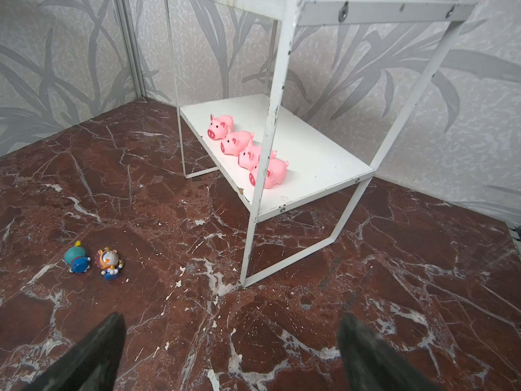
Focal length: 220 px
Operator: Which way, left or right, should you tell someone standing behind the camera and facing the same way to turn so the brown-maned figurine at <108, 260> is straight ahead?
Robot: left
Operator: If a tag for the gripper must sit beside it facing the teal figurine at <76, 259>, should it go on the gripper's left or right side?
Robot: left
